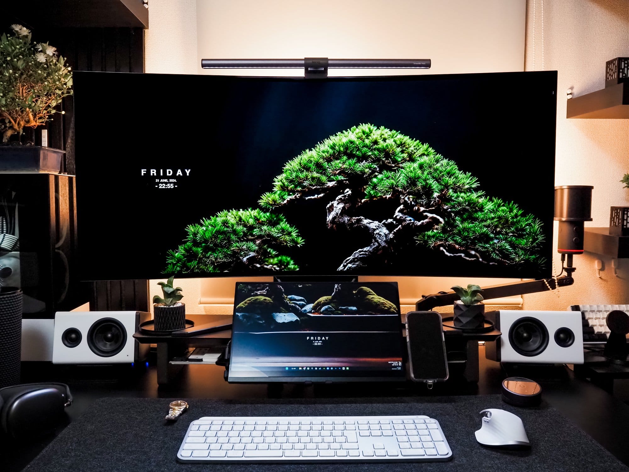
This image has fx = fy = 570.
what is distance of the curved ultrawide monitor @ (315, 173) to the camera
Answer in a sentence. Answer: Measured from the camera, the curved ultrawide monitor @ (315, 173) is 1.21 meters away.
Give me the depth of the black cylindrical object @ (572, 216). Answer in a sentence. Answer: Looking through the camera, the black cylindrical object @ (572, 216) is about 1.38 meters away.
Camera-to-smartphone @ (426, 347) range? Answer in a sentence. Answer: The camera is separated from the smartphone @ (426, 347) by 1.10 meters.
The white wireless keyboard @ (312, 440) and point (482, 12): which of them is farther from the lens? Answer in a sentence. Answer: Of the white wireless keyboard @ (312, 440) and point (482, 12), the one sitting further away is point (482, 12).
